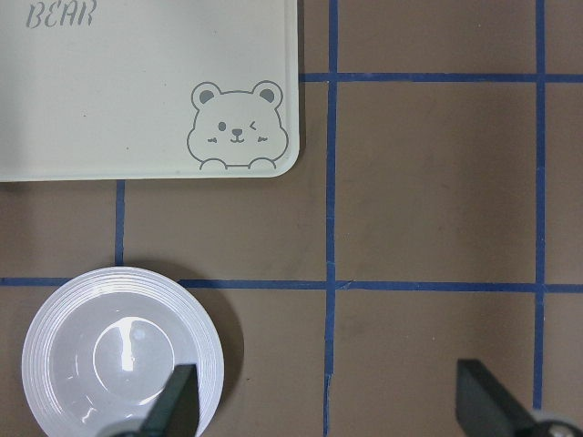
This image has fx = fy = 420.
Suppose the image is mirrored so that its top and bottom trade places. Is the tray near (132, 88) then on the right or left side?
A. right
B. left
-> B.
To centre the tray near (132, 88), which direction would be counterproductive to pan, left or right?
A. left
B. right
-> B.
